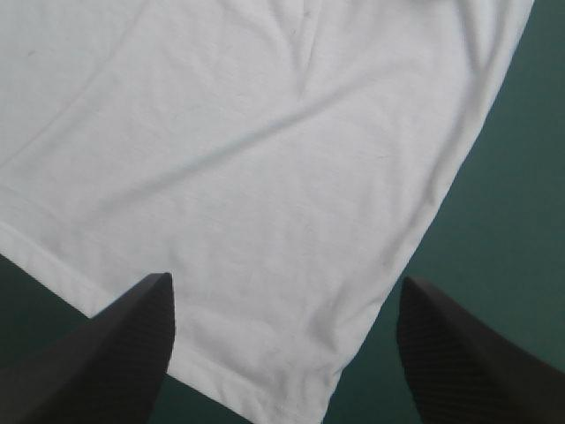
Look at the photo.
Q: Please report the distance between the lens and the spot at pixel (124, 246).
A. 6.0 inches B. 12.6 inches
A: B.
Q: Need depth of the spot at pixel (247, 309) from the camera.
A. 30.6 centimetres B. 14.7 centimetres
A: A.
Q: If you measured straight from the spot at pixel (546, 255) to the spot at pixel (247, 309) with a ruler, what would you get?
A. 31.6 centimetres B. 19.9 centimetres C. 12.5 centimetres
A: B.
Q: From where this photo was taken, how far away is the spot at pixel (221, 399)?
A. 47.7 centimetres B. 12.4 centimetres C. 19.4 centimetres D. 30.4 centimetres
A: D.
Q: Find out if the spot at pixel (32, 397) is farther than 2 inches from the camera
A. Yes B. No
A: A.
